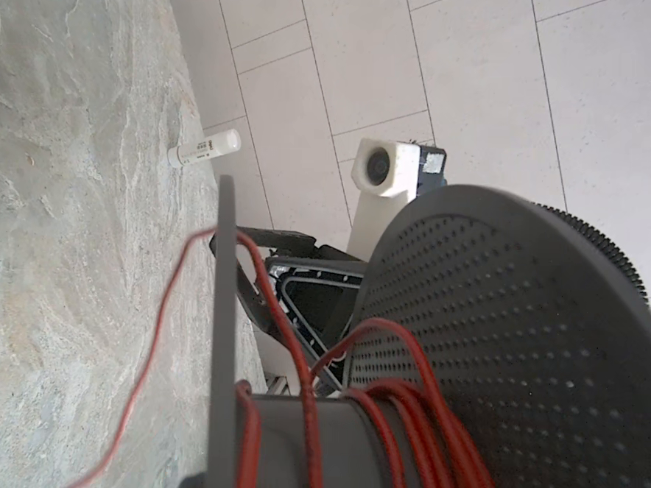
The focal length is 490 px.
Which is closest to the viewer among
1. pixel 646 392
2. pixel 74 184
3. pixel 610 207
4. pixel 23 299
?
pixel 646 392

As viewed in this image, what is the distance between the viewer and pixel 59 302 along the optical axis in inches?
15.91

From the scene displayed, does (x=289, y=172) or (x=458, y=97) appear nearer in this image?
(x=458, y=97)

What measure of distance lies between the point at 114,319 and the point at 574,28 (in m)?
0.62

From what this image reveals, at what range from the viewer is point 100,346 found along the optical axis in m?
0.45

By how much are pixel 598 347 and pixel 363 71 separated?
669 millimetres

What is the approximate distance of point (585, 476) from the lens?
94 mm

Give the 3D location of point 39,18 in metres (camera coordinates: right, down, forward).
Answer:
(-0.277, -0.206, 0.420)

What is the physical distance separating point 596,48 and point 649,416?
681 mm

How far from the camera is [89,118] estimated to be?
0.47m

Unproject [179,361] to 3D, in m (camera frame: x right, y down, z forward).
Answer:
(-0.177, 0.132, 0.570)

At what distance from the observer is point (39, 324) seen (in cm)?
38.1

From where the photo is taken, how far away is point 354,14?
2.288 feet

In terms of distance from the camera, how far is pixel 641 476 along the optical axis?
85 mm

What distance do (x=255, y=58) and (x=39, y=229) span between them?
452 millimetres

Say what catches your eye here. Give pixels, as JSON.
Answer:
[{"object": "red wire", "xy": [427, 436]}]

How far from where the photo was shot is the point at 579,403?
96 millimetres

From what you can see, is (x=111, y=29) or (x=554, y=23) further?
(x=554, y=23)
